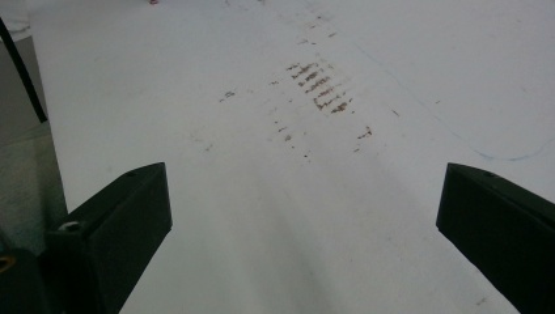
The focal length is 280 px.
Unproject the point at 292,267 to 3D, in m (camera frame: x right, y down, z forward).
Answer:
(0.011, 0.075, 0.192)

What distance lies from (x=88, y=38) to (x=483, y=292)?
1.433ft

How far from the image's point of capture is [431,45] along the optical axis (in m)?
0.276

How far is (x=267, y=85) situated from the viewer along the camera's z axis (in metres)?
0.268

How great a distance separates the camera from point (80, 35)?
1.073 feet

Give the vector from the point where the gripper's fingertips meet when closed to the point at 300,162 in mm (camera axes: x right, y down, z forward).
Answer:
(10, -4, 116)

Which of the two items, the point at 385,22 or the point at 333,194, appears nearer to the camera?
the point at 333,194

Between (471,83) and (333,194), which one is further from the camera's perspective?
(471,83)

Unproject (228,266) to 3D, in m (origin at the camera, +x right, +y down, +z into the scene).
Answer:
(-0.033, 0.075, 0.196)

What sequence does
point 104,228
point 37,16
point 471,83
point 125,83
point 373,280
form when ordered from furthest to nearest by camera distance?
1. point 37,16
2. point 125,83
3. point 471,83
4. point 373,280
5. point 104,228

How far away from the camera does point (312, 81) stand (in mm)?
266

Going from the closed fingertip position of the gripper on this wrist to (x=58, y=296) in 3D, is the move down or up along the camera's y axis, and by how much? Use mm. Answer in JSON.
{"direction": "down", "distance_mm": 21}

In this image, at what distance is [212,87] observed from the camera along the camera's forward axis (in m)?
0.274

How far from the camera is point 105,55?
30.8 centimetres

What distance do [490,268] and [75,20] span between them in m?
0.448

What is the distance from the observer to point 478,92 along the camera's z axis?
246 mm

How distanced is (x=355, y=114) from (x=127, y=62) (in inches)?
9.52

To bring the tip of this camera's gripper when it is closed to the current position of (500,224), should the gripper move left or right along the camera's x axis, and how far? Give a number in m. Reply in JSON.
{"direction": "right", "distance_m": 0.048}

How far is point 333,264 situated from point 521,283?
13.2 cm

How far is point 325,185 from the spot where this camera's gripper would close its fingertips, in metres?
0.110

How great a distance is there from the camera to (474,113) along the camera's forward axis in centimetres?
23.7

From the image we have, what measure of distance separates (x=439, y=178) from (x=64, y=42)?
0.410 meters

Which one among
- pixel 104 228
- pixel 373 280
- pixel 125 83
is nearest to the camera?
pixel 104 228

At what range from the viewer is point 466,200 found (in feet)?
0.268

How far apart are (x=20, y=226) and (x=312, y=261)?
383 millimetres

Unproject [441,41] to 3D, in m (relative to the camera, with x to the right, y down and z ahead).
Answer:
(0.163, -0.115, 0.278)
